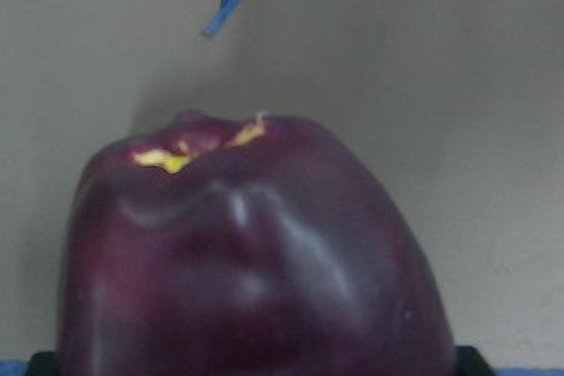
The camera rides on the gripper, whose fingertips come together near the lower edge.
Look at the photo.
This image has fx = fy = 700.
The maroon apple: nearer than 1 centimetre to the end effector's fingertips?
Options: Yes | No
No

